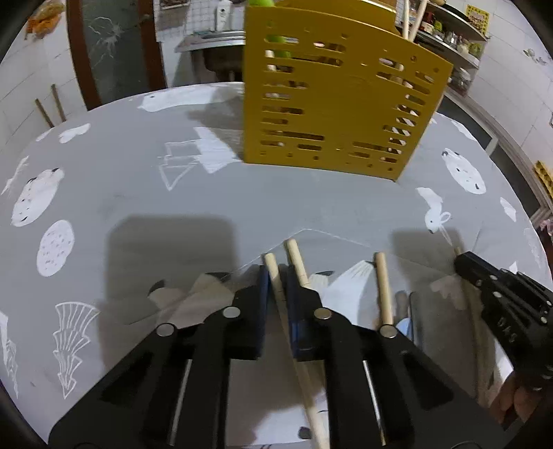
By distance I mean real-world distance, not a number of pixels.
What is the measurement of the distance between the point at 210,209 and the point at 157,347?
104mm

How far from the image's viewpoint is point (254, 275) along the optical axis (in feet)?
0.405

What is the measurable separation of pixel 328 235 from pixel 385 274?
0.048m

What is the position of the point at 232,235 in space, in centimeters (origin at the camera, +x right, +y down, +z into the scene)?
(-2.9, 1.0, 13.7)

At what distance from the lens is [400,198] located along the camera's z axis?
0.170 metres

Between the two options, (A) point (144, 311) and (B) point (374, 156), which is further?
(B) point (374, 156)

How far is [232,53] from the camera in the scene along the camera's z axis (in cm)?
66.8

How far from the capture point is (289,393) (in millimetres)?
85

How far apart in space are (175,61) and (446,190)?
146.6cm

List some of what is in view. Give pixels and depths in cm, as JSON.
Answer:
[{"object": "pale wooden chopstick", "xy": [271, 266], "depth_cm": 12.4}, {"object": "yellow slotted utensil holder", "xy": [332, 114], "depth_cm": 13.7}]

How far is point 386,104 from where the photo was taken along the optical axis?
124 millimetres

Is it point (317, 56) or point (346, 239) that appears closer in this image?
point (317, 56)

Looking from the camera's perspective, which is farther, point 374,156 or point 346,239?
point 374,156

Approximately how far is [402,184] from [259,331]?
0.186 meters

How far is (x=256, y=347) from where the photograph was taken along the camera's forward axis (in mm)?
65

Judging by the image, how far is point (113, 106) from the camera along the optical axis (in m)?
0.232

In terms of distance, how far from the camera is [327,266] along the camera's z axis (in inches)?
5.09

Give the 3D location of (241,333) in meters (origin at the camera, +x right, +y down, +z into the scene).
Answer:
(-0.013, 0.042, 0.070)
